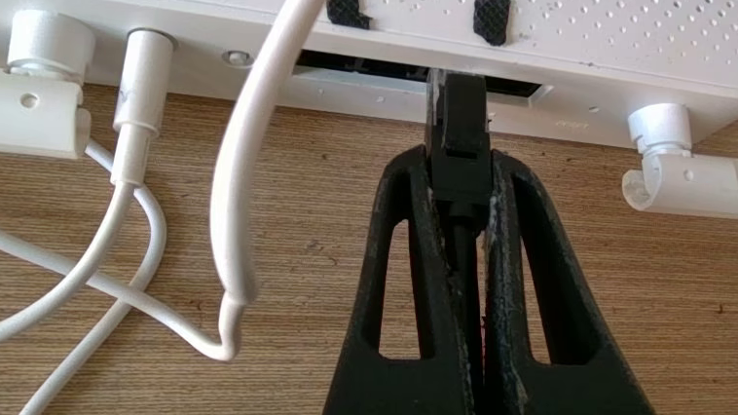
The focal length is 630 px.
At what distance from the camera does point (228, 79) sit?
15.1 centimetres

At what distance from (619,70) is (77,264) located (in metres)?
0.13

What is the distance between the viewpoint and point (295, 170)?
158mm

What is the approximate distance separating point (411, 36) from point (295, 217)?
0.05 meters

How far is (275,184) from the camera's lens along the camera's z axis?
15.6 centimetres

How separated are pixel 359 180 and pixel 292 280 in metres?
0.03

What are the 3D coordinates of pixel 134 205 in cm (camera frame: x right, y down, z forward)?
(-5.4, -0.1, 14.8)

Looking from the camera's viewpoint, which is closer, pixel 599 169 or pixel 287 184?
pixel 287 184

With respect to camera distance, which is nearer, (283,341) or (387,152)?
(283,341)

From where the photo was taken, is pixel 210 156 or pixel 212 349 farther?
pixel 210 156

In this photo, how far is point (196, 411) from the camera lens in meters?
0.14

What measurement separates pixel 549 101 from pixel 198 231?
0.09m

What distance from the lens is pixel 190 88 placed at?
0.508 feet

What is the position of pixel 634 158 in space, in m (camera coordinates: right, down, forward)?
(0.080, -0.015, 0.186)

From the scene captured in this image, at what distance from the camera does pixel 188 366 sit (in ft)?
0.45

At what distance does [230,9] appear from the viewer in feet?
0.43

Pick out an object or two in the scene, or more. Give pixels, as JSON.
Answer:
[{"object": "ethernet cable", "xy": [458, 131]}]

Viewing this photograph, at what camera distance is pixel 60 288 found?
0.12 m
